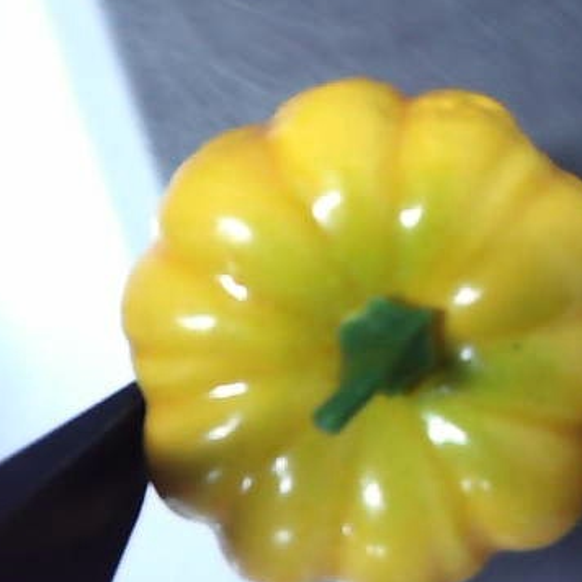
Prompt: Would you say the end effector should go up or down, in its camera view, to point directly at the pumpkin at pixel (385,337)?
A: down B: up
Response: B

